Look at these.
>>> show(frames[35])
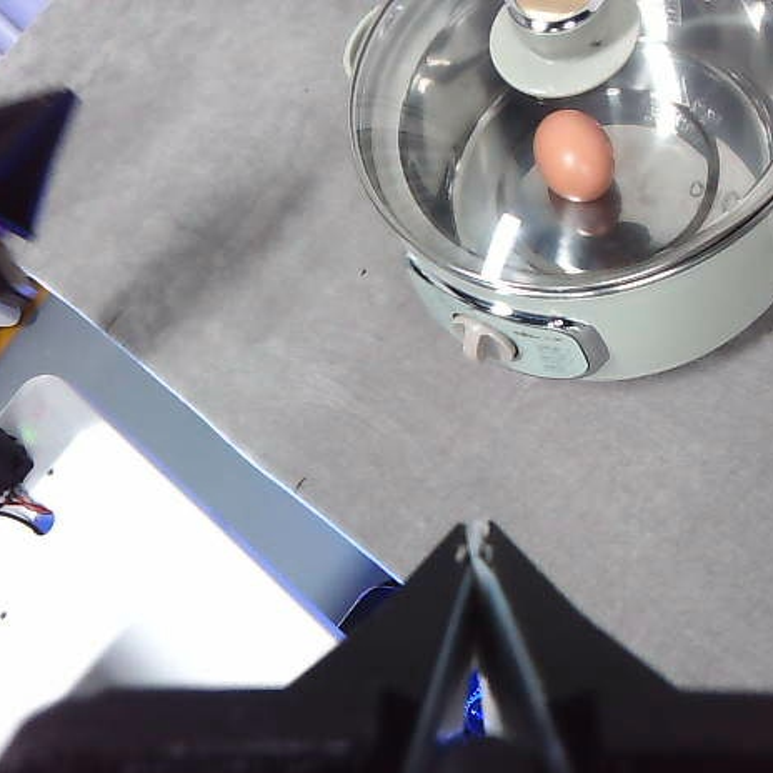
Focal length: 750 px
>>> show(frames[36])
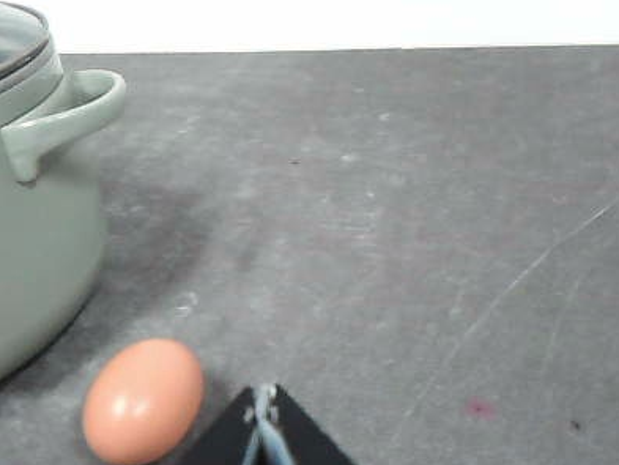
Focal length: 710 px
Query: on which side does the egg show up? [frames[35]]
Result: right
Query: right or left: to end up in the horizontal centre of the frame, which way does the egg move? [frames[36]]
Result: right
